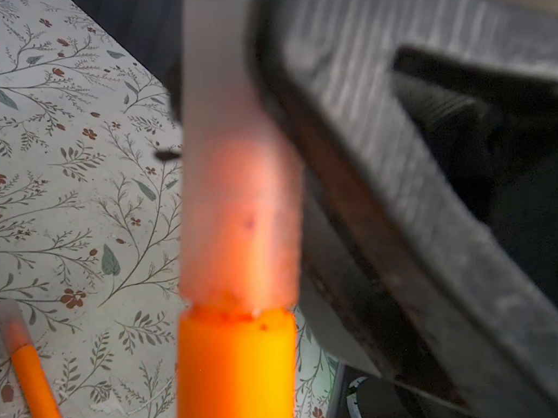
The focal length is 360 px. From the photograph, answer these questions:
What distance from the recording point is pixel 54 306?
10.10 inches

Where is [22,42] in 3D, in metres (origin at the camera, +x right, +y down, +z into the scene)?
(-0.322, -0.195, 0.431)

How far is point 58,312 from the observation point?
25.6 centimetres

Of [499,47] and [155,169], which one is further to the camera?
[155,169]

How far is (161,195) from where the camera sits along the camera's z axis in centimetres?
41.6

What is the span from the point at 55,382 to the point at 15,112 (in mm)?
273

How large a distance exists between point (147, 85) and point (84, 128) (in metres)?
0.17

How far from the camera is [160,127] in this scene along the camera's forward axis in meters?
0.50

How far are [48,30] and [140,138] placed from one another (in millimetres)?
202

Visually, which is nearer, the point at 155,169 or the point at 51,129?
the point at 51,129

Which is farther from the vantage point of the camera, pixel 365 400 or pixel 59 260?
pixel 365 400

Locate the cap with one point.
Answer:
(238, 197)

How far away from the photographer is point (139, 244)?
0.35 m

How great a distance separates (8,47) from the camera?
1.341 feet

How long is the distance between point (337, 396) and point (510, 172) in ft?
1.20

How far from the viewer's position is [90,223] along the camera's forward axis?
32.6cm

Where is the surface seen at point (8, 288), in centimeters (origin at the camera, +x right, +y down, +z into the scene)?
(-20.3, 5.6, 24.4)

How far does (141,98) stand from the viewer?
0.52 m
